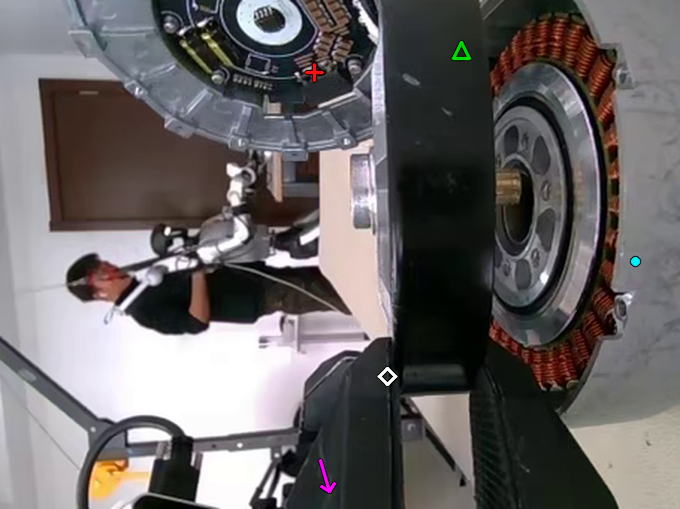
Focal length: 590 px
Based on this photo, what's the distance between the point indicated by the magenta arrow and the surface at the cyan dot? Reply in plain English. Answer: The real-world distance between the point indicated by the magenta arrow and the surface at the cyan dot is approximately 5.6 centimeters.
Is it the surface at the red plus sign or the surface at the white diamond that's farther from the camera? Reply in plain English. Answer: Between the surface at the red plus sign and the surface at the white diamond, the more distant from the lens is the surface at the red plus sign.
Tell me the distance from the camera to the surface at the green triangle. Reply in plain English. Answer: The surface at the green triangle appears at a camera distance of 7.8 centimeters.
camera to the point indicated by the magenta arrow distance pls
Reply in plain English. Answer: From the viewpoint of this photo, the point indicated by the magenta arrow is 6.7 centimeters away.
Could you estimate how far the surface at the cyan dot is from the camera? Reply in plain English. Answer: The picture puts the surface at the cyan dot at a depth of 8.6 centimeters.
